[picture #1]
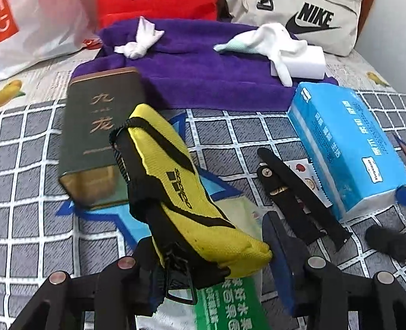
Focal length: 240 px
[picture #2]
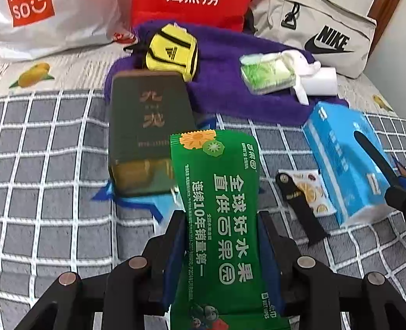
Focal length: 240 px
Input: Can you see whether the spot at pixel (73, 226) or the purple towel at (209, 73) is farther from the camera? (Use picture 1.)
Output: the purple towel at (209, 73)
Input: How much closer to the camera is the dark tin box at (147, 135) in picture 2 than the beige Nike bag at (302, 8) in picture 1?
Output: 176 mm
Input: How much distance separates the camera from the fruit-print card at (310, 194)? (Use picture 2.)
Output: approx. 260 mm
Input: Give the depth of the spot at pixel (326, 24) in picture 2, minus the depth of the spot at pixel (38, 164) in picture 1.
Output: 190 mm
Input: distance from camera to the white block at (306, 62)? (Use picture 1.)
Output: approx. 294 mm
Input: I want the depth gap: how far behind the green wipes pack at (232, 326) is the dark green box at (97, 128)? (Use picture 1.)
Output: approx. 31 mm
